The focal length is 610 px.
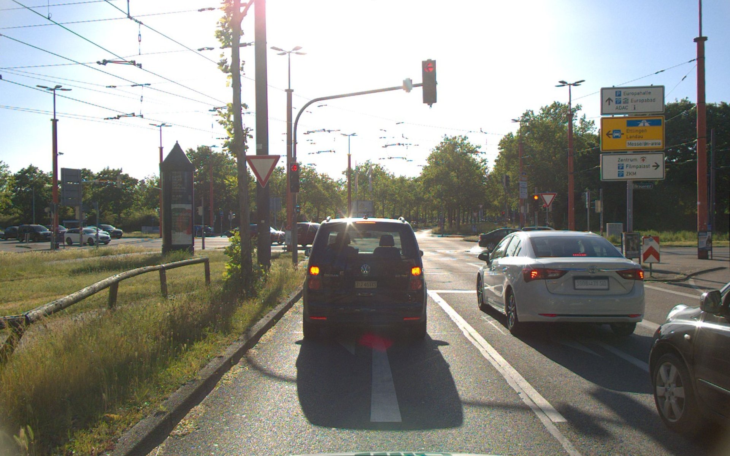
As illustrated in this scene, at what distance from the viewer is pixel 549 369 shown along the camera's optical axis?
7.70 meters

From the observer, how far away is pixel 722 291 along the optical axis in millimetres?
4119

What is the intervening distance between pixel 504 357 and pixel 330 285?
2.35 meters

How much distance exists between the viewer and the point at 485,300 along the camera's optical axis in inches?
451

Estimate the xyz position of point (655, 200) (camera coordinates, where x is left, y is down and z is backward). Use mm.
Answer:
(-31127, -2524, -67146)

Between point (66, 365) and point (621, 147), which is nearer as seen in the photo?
point (66, 365)

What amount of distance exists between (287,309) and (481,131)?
2565 centimetres

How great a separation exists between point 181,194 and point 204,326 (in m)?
23.0

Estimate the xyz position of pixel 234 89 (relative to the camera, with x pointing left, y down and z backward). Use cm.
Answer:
(273, -256, -1224)

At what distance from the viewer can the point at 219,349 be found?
6.89 meters

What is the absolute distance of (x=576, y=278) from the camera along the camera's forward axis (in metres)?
8.21

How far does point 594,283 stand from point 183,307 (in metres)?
5.58

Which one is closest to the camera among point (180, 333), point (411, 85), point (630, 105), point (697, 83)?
point (180, 333)

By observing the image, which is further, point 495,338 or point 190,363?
point 495,338

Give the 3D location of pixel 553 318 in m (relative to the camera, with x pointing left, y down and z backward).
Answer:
(-2.42, 1.19, -8.14)

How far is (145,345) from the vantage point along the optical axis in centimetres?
656

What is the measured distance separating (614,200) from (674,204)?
6.10 m

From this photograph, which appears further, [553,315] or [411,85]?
[411,85]

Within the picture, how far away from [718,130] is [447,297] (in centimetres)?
6065

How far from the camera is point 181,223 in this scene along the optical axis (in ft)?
97.8

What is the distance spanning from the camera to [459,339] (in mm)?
8400

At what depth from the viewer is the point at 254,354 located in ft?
24.0

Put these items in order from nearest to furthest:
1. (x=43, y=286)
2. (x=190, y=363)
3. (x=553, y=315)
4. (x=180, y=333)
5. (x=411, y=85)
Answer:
(x=190, y=363)
(x=180, y=333)
(x=553, y=315)
(x=43, y=286)
(x=411, y=85)
